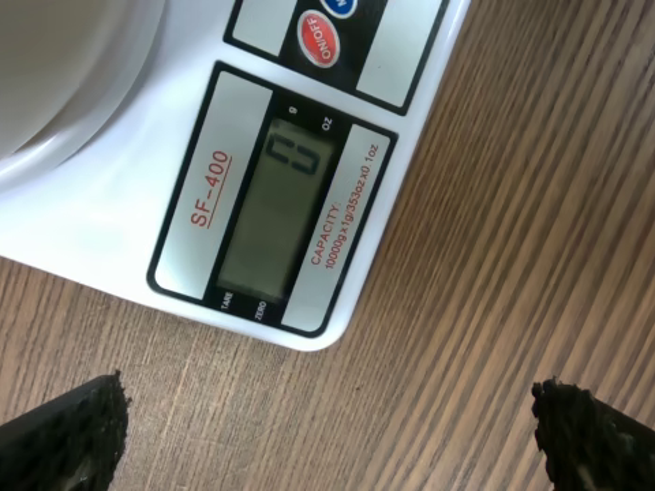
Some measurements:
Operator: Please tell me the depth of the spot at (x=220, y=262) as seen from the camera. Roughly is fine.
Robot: About 132mm.
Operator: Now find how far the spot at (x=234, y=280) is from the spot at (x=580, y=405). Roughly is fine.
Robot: It's about 94mm.
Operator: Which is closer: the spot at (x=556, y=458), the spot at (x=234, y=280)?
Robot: The spot at (x=556, y=458) is closer.
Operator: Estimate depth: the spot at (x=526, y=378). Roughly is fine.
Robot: Approximately 159mm.
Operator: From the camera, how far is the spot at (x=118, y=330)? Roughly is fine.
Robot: The camera is 155mm from the spot at (x=118, y=330).
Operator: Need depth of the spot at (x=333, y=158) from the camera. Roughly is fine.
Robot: 131mm or so.
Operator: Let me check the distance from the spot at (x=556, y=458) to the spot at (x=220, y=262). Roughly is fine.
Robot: Close to 98mm.
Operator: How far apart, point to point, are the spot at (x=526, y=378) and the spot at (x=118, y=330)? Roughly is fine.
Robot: Estimated: 146mm.
